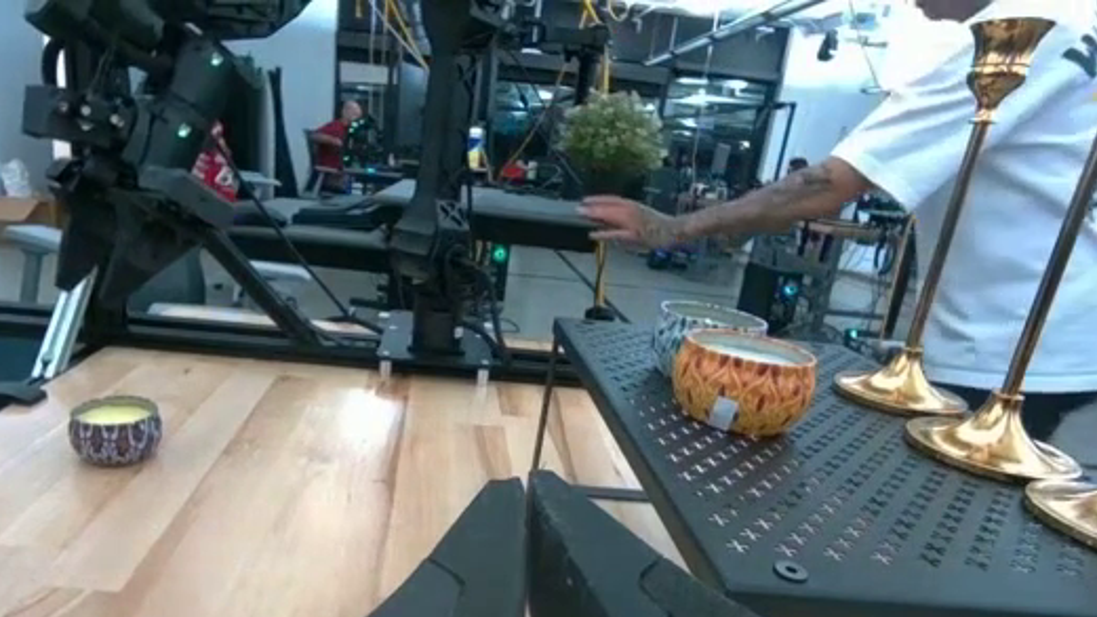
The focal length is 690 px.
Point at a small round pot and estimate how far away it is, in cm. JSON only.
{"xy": [744, 382], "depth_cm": 29.2}
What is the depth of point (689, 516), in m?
0.227
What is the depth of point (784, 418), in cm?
29.8
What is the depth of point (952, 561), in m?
0.217
